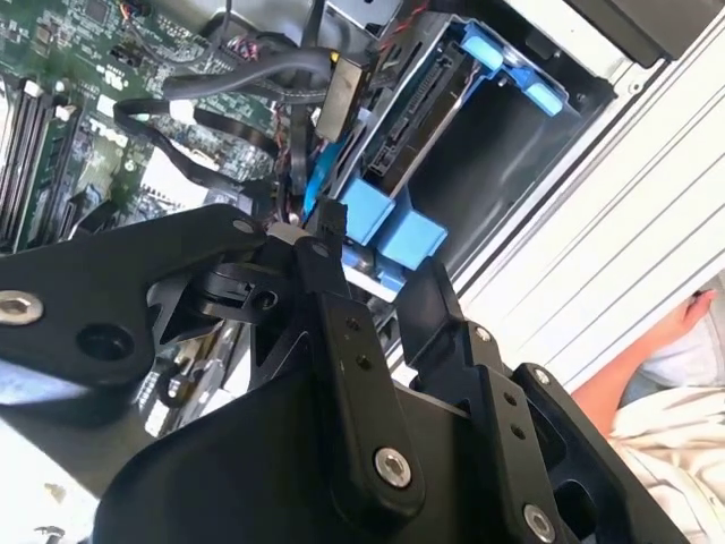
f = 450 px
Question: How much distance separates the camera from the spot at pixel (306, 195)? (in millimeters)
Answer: about 248 mm

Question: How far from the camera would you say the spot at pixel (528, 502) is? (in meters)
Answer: about 0.071 m

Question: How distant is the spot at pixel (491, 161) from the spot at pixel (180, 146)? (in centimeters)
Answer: about 21.4 cm

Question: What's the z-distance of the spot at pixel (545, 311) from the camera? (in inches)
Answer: about 16.9 in

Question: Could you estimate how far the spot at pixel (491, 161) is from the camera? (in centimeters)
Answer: about 24.1 cm

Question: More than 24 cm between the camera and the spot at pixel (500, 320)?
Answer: yes

